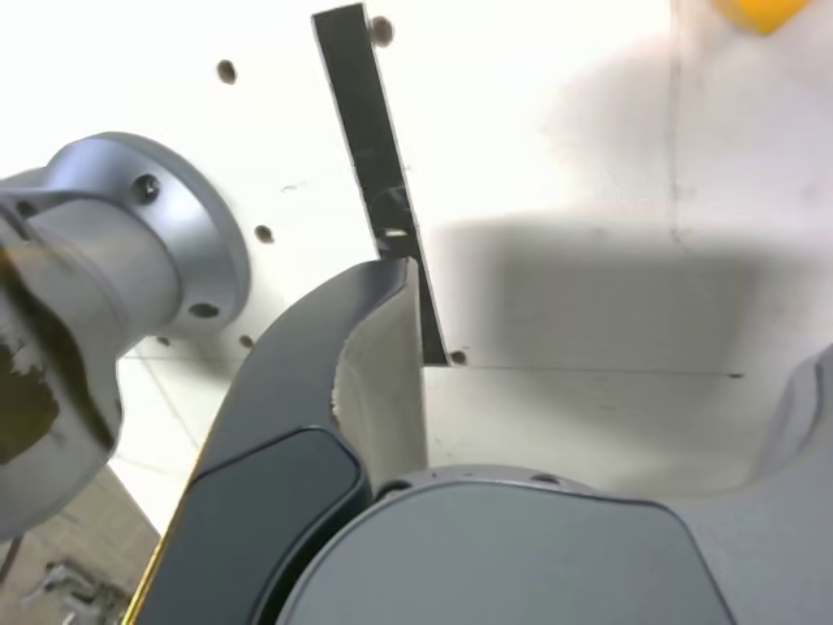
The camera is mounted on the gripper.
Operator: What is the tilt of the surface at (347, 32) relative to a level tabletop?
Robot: 1 deg
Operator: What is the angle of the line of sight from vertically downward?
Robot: 38 deg
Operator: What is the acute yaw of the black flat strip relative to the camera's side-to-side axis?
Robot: 76 deg
